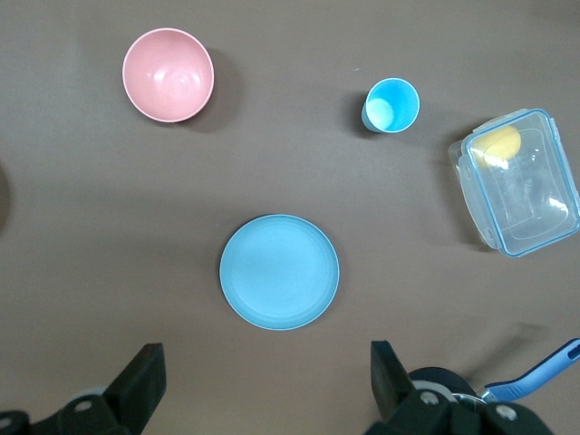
Question: What distance separates point (22,175) from the camera?
Answer: 58.9 cm

Question: What distance separates the blue plate at (279,272) from the camera?
Answer: 60.7 cm

Question: What distance separates point (349,253) from the camera?
Answer: 60.9 cm

Question: What distance separates point (515,194) from the camera?
Answer: 55.6 cm

Question: What distance separates point (73,189) from the camera?
Answer: 59.3 cm

Question: What distance separates point (317,139) from the camera?
Answer: 58.7 cm

Question: Depth to point (392,340), please.
Answer: 62.7 cm

